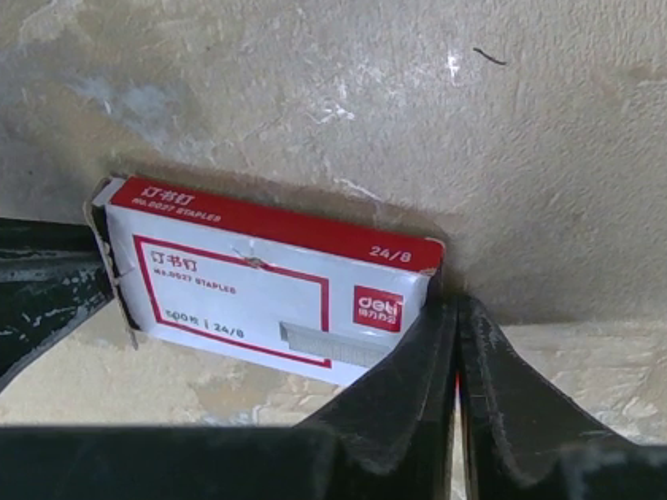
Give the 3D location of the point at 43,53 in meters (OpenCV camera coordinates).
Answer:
(-0.055, -0.038, 0.143)

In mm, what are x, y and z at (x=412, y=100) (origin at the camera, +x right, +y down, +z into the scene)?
(14, -26, 121)

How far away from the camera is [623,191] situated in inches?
4.60

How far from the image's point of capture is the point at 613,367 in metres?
0.145

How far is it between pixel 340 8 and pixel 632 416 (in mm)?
111

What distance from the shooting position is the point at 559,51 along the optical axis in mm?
106

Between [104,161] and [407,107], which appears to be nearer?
[407,107]

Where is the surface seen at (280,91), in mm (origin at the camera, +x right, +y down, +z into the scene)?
(-9, -29, 130)

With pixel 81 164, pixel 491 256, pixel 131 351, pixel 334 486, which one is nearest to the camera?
pixel 334 486

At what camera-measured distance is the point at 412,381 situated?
0.326ft

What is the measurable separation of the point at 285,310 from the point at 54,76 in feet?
0.212

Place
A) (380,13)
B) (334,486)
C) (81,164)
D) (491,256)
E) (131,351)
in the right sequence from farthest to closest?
(131,351), (81,164), (491,256), (380,13), (334,486)

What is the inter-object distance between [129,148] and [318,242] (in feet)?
0.150

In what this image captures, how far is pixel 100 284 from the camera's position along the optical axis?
0.164 meters

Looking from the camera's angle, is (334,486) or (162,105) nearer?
(334,486)

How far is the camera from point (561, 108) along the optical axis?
112 millimetres

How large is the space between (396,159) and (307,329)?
4.3 centimetres

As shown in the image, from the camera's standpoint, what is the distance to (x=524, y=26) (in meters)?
0.105

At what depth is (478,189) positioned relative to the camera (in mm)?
128

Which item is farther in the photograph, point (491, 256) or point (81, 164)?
point (81, 164)

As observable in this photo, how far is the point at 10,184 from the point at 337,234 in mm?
81

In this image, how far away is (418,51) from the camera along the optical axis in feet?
0.376
